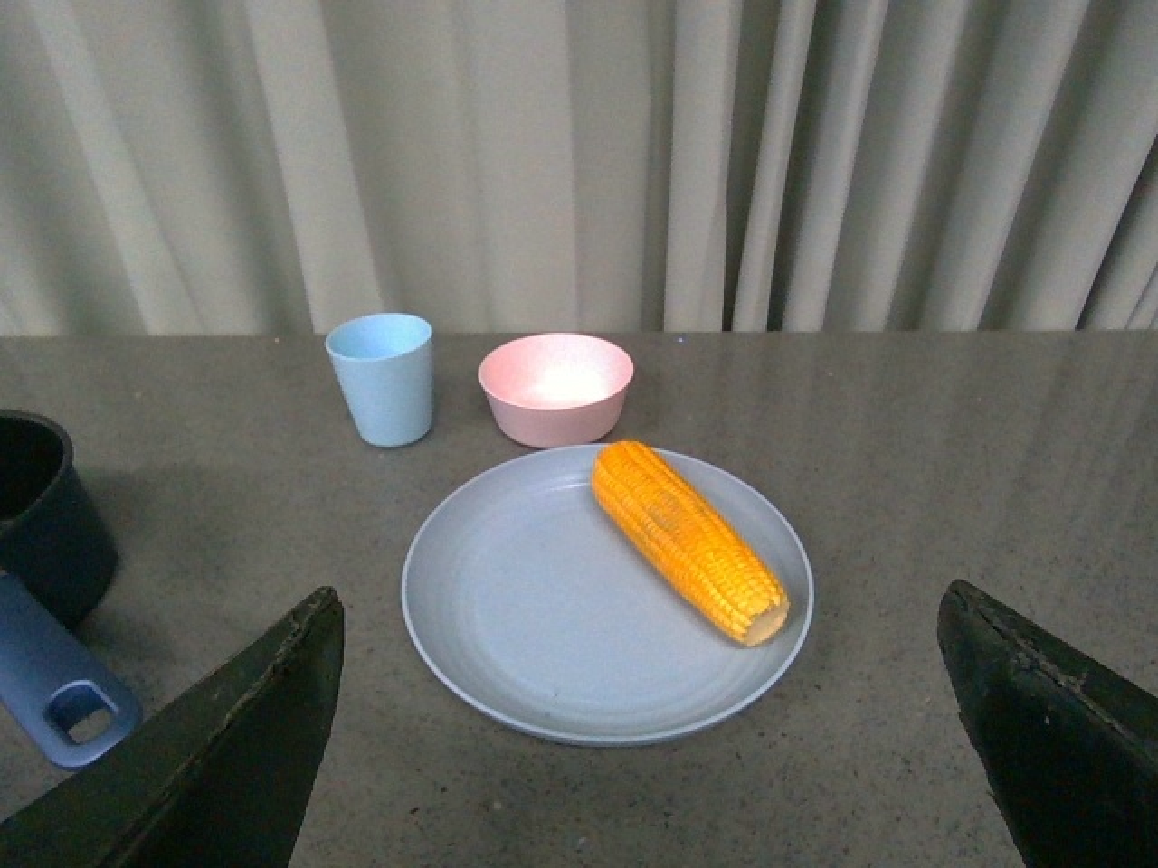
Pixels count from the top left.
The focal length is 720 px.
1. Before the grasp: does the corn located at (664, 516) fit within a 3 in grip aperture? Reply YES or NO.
YES
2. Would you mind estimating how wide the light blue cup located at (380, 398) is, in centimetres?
Approximately 6.6 cm
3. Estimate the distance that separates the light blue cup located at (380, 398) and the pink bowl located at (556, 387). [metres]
Approximately 0.155 m
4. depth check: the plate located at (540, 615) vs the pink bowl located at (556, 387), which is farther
The pink bowl
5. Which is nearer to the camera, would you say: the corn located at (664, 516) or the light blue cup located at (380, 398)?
The corn
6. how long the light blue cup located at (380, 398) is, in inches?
Approximately 4.1 in
